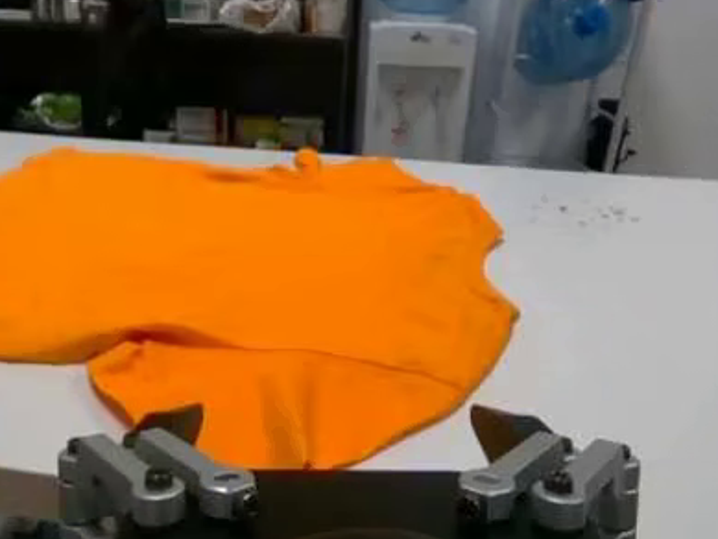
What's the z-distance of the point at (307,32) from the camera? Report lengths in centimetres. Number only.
182.5
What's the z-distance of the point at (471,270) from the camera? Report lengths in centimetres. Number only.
50.1
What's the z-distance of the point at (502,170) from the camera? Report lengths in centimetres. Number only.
78.0
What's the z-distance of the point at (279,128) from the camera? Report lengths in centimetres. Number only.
203.8
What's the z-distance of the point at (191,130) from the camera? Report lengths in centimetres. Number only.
205.0
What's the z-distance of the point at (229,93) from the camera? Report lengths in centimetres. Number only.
205.9
